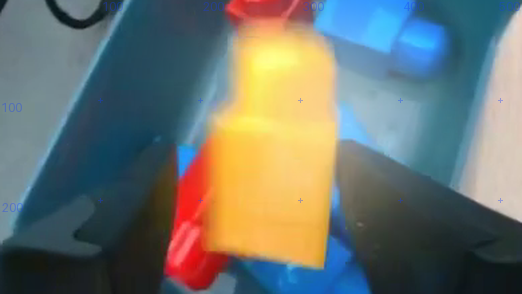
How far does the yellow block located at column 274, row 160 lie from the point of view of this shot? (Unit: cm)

10.0

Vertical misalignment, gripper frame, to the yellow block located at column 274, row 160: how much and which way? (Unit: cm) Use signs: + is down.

-0.5

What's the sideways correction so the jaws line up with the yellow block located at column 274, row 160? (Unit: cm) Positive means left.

-0.2

